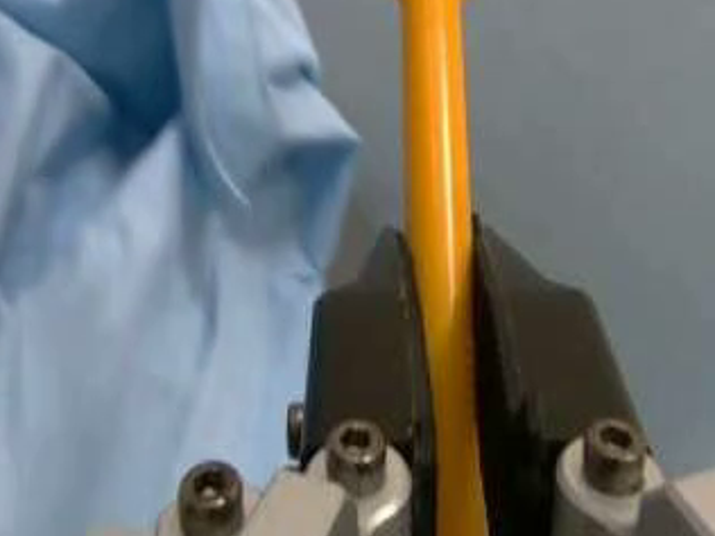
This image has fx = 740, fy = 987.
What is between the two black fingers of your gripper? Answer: A smooth yellow-orange rod
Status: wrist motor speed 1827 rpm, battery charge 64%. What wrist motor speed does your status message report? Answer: 1827 rpm
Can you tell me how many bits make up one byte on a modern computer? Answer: Eight bits
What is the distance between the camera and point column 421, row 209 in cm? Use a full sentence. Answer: In camera coordinates, point column 421, row 209 has a depth of 13 cm.
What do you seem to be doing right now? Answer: Gripping a yellow-orange rod
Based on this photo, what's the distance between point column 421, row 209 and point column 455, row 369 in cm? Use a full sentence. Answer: The estimated distance from point column 455, row 369 to point column 421, row 209 is 2 cm.
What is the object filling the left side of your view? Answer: It is a rumpled light blue piece of fabric.
